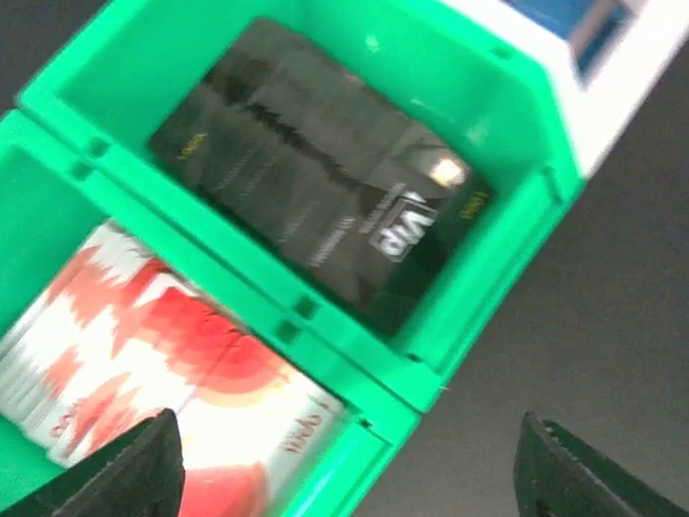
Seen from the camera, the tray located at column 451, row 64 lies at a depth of 196 mm.
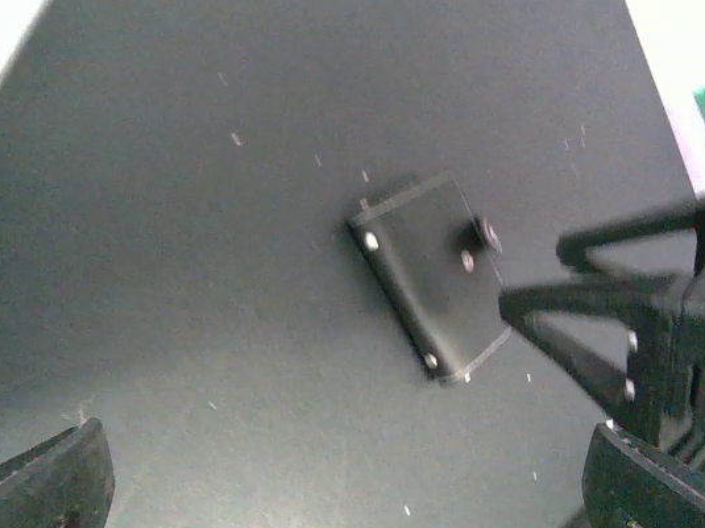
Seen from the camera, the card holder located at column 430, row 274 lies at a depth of 281 mm.
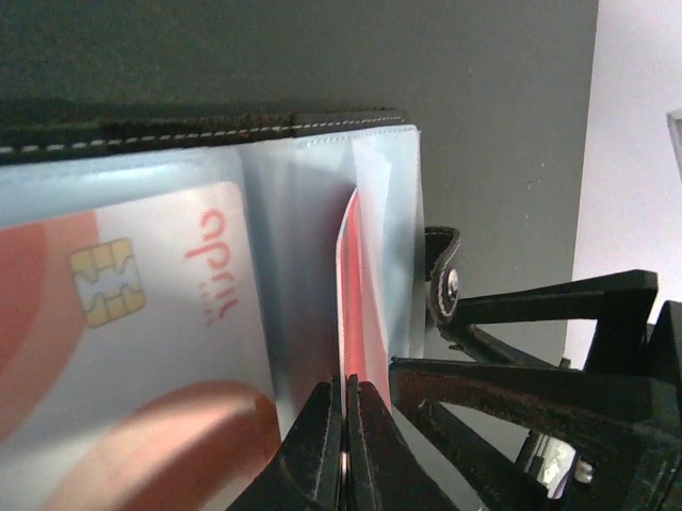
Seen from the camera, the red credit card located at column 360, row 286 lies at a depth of 120 mm.
